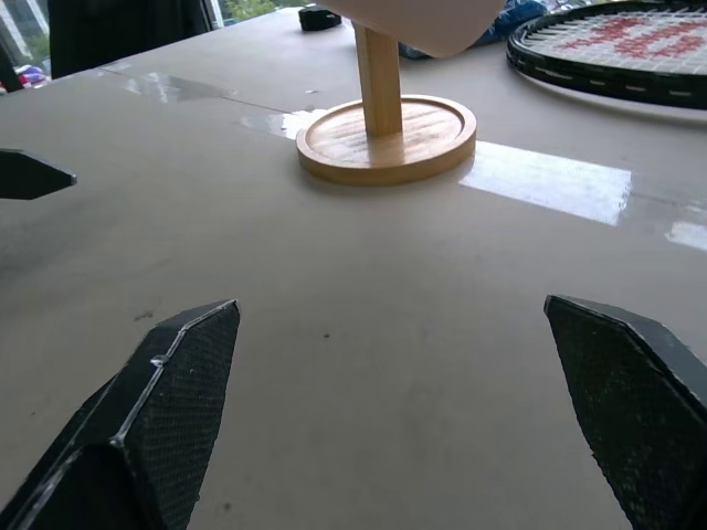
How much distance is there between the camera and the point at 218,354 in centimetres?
8.9

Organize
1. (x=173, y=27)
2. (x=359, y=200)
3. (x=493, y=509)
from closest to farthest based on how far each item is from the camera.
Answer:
(x=493, y=509), (x=359, y=200), (x=173, y=27)

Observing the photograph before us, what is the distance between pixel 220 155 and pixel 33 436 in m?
0.249

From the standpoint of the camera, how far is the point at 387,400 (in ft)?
0.514

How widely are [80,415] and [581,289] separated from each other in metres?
0.187

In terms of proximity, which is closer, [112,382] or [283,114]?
[112,382]

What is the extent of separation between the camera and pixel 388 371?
167 millimetres

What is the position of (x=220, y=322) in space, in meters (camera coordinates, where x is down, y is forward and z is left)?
(0.012, 0.091, 0.026)

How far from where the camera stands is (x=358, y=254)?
23.1 centimetres

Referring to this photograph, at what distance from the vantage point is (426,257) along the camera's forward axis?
21.9 cm

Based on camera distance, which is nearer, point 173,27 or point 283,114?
point 283,114

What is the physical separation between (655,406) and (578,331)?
2.4cm

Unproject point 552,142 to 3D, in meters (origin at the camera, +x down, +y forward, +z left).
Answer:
(-0.082, 0.291, -0.138)

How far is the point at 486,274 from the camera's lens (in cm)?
20.3

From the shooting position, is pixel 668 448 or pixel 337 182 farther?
pixel 337 182

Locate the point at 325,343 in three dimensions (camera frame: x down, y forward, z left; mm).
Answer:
(33, 182, 9)

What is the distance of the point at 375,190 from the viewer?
282 millimetres

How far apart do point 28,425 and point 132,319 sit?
2.45 inches

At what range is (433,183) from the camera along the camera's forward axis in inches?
10.78

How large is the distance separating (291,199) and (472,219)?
11.7 centimetres

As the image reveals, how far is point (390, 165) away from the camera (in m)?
0.277

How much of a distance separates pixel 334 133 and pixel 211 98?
21.6 centimetres

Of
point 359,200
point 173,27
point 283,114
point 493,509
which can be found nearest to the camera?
point 493,509
